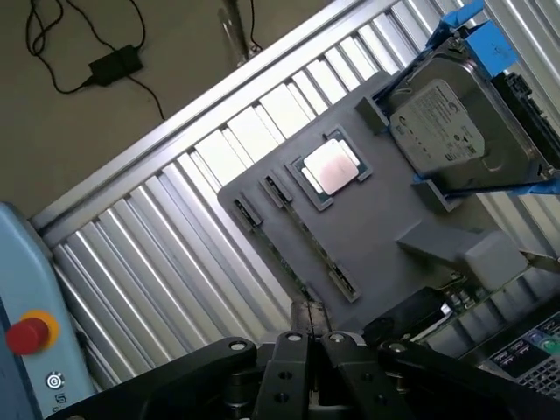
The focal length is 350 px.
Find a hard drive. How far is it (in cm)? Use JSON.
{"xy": [461, 126], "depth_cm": 22.5}
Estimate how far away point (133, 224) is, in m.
0.349
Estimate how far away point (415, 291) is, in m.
0.338
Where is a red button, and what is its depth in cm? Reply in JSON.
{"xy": [26, 336], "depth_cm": 28.7}
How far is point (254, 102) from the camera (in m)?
0.346
